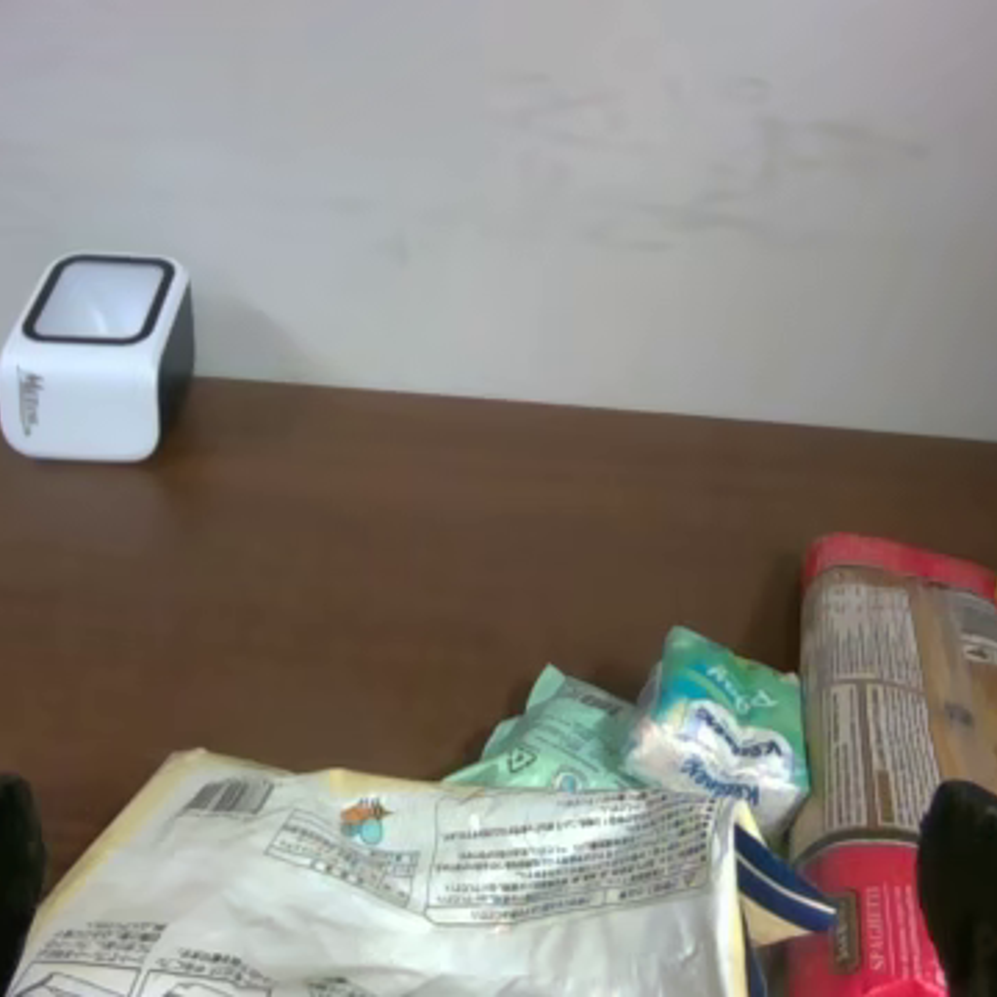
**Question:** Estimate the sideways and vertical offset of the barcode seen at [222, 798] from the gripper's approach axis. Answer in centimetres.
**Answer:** 8 centimetres to the left, then 13 centimetres down.

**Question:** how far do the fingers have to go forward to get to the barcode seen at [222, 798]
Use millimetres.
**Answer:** Around 137 millimetres.

